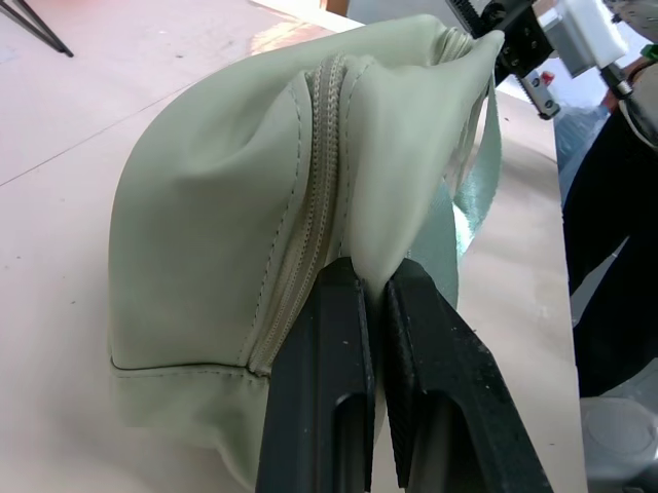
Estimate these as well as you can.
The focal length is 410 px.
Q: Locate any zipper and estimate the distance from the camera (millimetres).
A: (309,236), 99 mm
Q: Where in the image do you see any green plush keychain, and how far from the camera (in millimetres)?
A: This photo doesn't show any green plush keychain.
